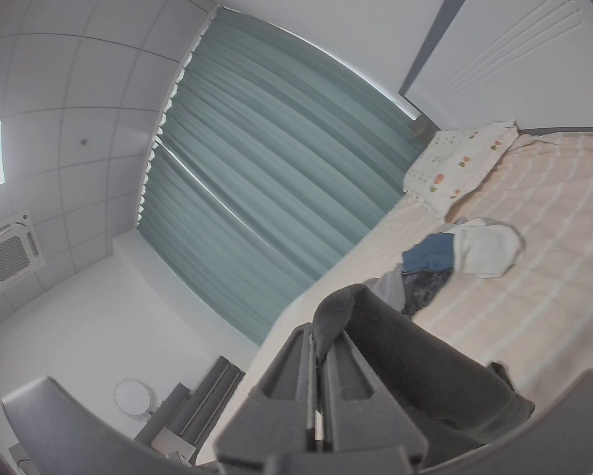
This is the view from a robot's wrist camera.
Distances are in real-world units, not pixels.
point-to-point distance point (383, 102)–point (283, 152): 0.9 metres
point (174, 357) / point (291, 167) distance: 2.9 metres
farther object (point (291, 167) | point (383, 102)): point (291, 167)
